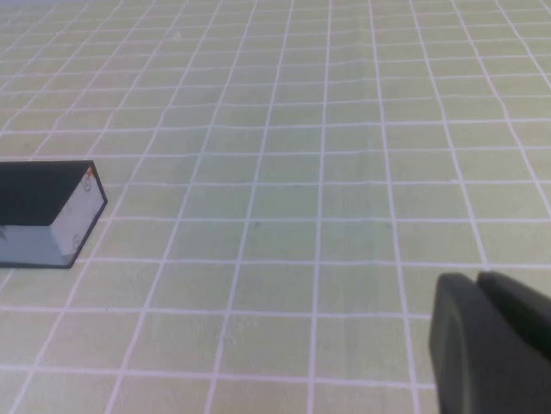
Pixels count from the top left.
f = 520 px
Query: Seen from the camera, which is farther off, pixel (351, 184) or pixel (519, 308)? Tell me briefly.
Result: Farther: pixel (351, 184)
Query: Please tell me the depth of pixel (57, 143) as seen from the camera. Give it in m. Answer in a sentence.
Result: I'd say 0.445 meters.
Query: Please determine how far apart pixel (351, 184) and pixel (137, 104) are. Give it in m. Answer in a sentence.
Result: They're about 0.232 meters apart.
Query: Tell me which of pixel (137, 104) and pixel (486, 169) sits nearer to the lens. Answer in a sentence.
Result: That would be pixel (486, 169).
